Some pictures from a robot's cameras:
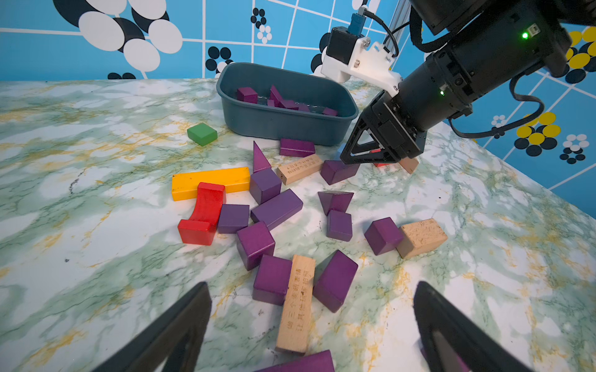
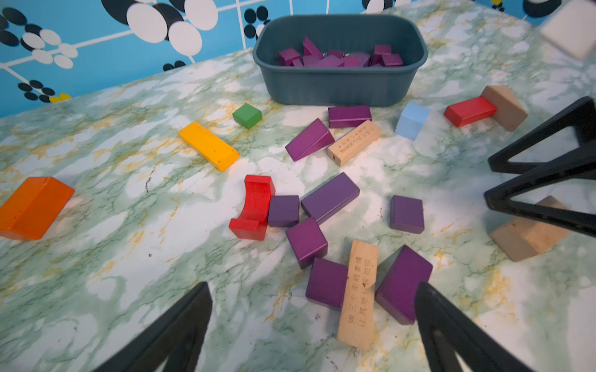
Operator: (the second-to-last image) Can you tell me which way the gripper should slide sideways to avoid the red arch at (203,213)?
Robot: right
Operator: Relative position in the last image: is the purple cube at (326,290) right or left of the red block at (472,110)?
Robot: left
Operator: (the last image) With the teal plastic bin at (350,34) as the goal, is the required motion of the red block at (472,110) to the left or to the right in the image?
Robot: left
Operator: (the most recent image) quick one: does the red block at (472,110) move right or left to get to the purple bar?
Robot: left
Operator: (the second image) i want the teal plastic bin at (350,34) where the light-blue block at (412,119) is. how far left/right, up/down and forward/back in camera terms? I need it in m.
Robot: 0.056 metres to the right, then 0.170 metres down, then 0.109 metres back
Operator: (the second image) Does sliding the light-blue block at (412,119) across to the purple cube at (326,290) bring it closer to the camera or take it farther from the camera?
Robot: closer
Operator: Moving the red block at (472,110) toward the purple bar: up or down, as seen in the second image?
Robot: down
